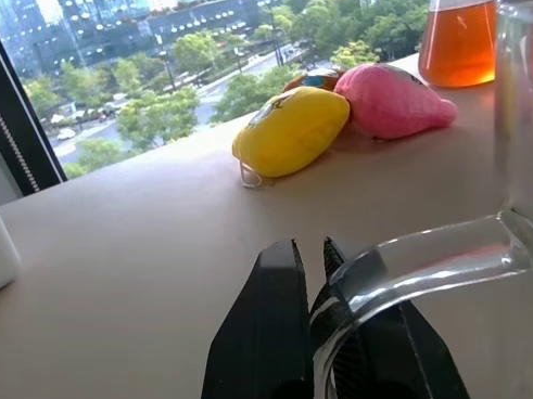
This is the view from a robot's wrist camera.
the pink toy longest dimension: 8 centimeters
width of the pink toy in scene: 6 centimeters
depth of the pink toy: 34 centimeters
